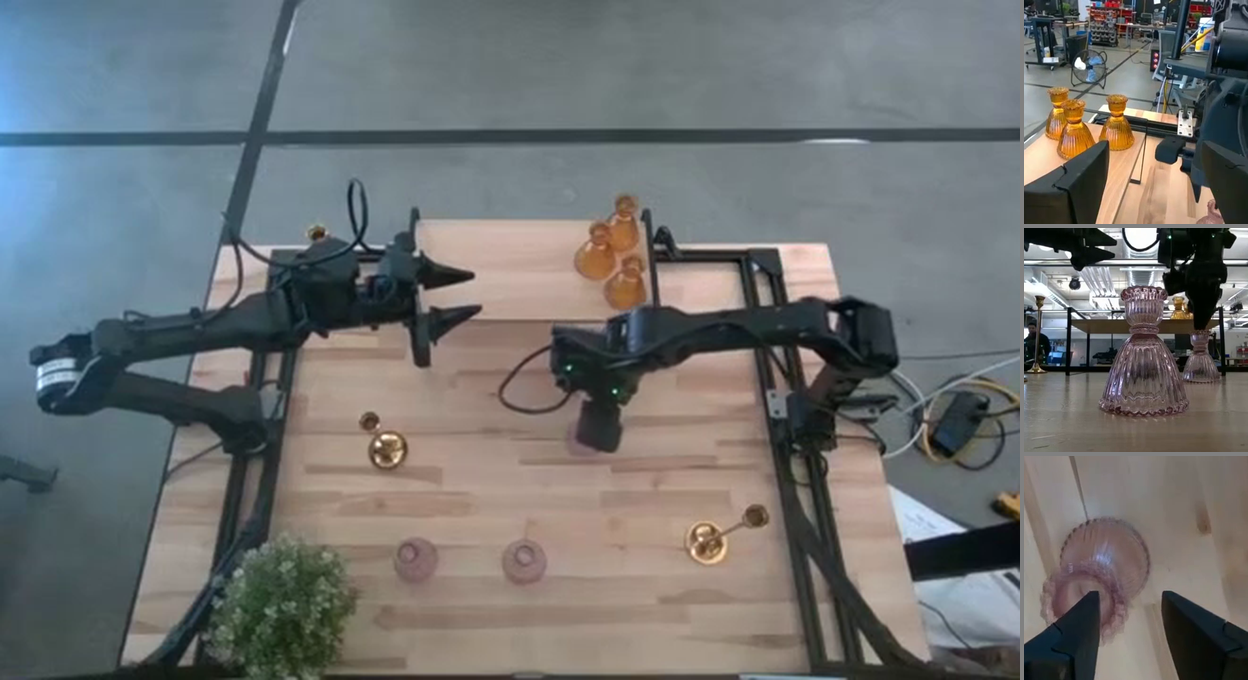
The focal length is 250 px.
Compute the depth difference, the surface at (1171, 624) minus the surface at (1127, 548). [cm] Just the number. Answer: -8.4
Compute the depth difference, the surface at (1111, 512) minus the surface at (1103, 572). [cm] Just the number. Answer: 7.1
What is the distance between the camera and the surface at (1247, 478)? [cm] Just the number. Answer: 18.2
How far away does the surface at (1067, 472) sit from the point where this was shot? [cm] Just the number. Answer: 17.8
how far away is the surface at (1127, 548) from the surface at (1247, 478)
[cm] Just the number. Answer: 9.7
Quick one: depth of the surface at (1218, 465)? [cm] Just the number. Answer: 17.9
